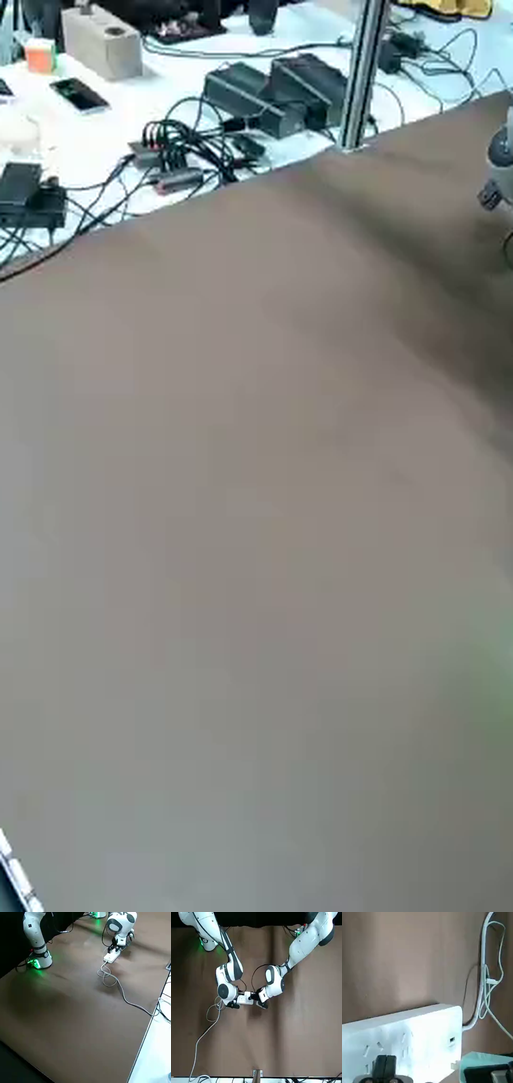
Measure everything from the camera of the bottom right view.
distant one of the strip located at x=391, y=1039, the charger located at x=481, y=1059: the charger
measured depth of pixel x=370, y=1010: 0.179 metres
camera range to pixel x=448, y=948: 0.292 metres
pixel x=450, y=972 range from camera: 0.302 metres
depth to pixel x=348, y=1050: 0.130 metres
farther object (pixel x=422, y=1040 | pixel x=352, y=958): pixel x=422, y=1040
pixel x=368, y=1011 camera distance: 0.176 metres
